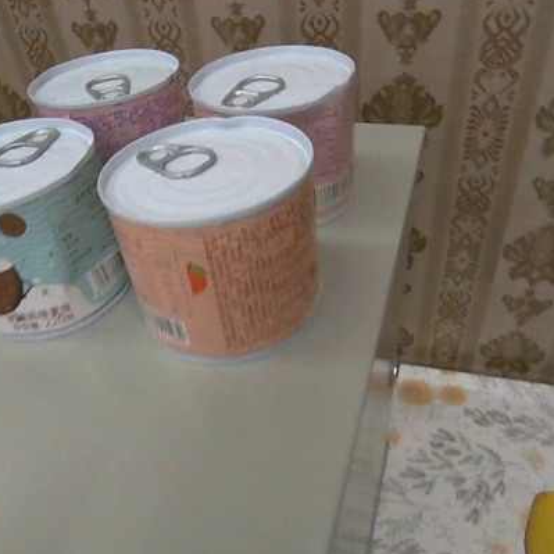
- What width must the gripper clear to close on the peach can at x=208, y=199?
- 6.7 centimetres
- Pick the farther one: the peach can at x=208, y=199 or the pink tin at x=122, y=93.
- the pink tin
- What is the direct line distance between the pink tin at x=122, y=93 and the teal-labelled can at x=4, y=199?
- 9.2 centimetres
